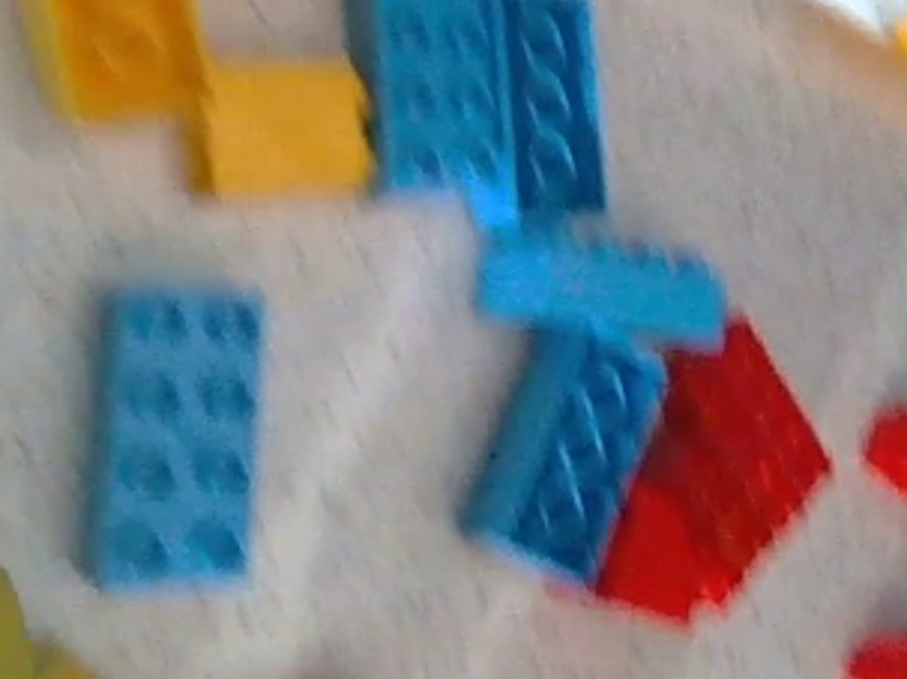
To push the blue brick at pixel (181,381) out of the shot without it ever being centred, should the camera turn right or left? right
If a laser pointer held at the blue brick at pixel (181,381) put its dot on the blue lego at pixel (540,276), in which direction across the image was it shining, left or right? right
